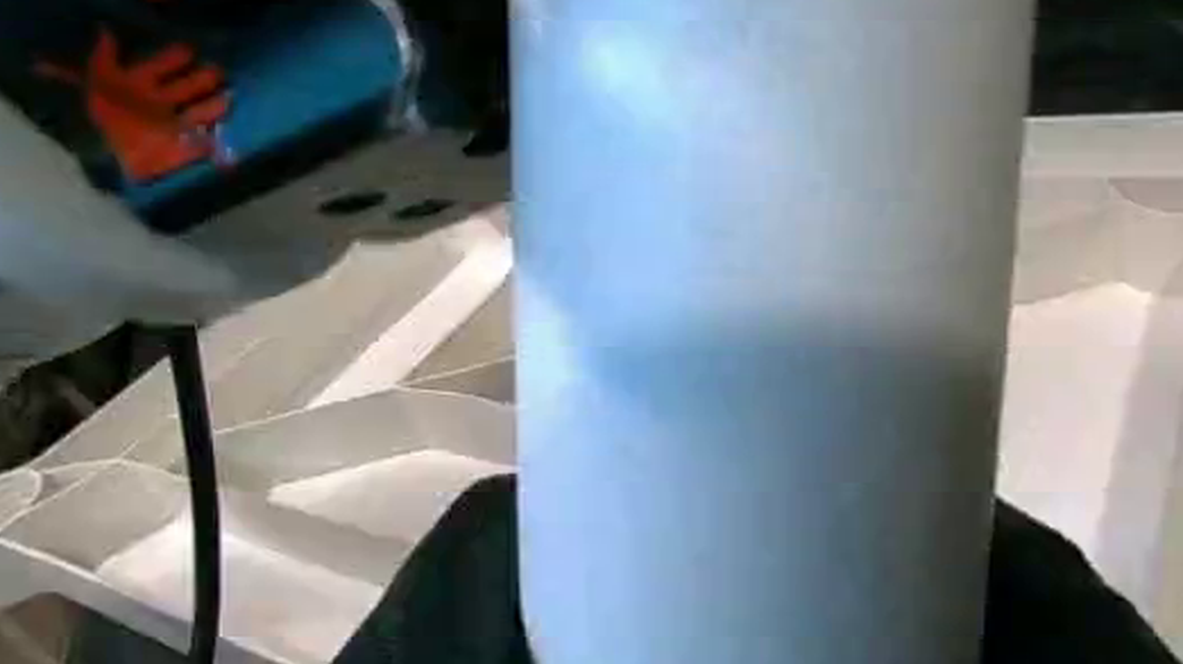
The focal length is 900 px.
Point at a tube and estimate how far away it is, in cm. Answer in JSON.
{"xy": [773, 66], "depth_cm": 5.8}
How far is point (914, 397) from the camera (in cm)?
6.6
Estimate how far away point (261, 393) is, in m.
0.37
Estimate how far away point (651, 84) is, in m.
0.06
